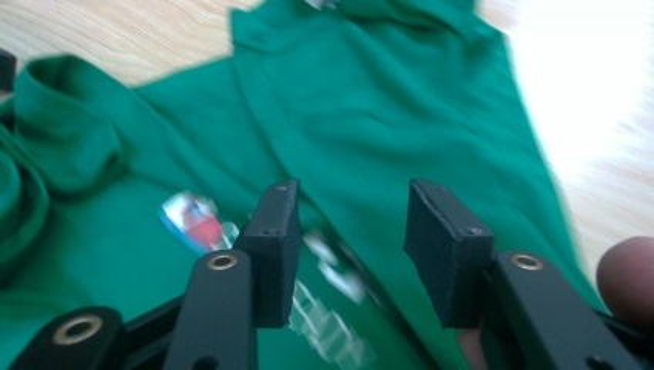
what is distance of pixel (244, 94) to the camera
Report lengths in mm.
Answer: 185 mm.
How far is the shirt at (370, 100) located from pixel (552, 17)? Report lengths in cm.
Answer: 14.9 cm.
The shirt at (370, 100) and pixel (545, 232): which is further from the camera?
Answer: The shirt at (370, 100).
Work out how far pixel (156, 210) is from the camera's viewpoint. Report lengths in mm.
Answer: 145 mm.
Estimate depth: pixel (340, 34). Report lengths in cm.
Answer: 20.7 cm.
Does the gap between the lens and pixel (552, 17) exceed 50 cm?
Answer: No.
